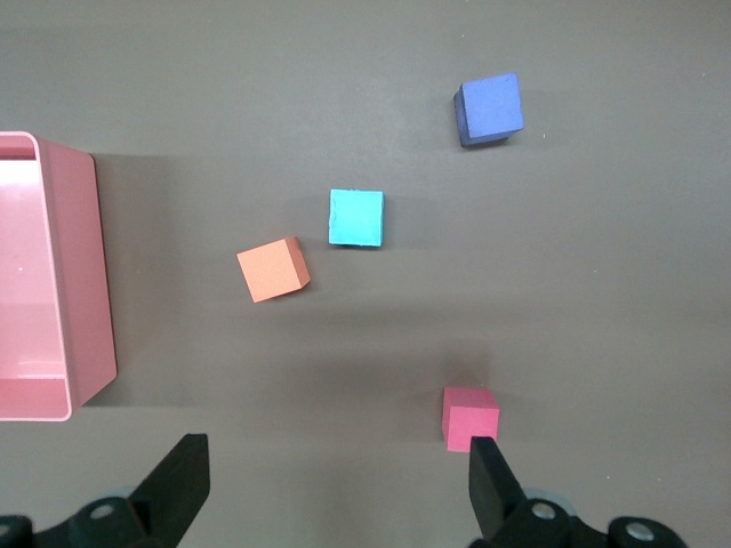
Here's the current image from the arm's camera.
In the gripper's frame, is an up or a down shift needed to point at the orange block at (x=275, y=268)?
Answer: up
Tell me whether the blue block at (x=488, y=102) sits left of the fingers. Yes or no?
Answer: no
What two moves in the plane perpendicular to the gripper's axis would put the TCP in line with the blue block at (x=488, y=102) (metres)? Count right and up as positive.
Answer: (0.136, 0.223)
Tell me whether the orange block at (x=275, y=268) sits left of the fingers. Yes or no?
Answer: yes
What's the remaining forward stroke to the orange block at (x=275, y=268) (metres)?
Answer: 0.348
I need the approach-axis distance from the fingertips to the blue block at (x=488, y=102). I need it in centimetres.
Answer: 32.4
